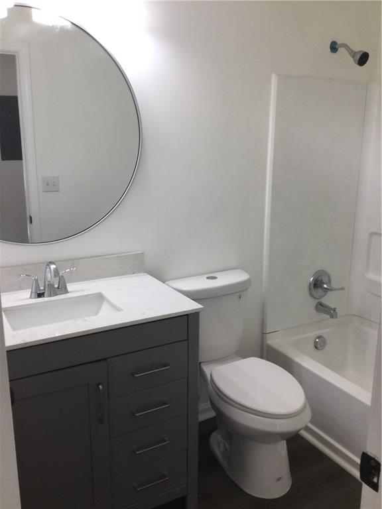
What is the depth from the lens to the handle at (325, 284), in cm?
263.0
